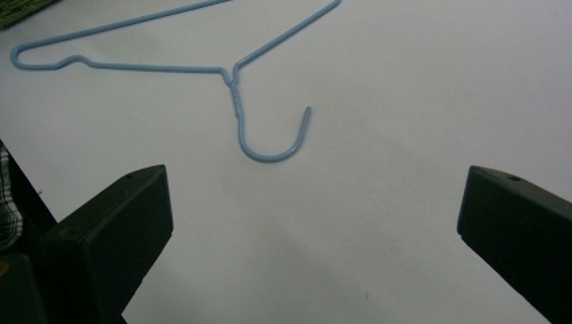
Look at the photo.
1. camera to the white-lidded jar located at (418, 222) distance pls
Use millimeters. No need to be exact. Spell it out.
can't see any white-lidded jar
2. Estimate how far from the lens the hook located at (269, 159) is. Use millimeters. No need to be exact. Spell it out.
two hundred sixteen millimetres
